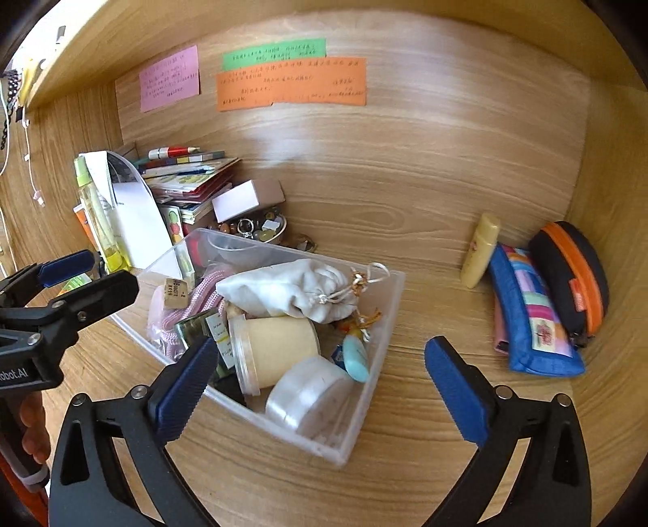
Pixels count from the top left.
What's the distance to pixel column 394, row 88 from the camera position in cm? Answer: 22.6
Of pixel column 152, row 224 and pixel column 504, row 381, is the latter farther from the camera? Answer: No
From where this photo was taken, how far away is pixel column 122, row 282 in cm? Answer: 9.8
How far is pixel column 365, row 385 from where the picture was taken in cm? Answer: 13.7
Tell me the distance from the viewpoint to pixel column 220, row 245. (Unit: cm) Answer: 29.5
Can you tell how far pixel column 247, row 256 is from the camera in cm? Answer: 28.5
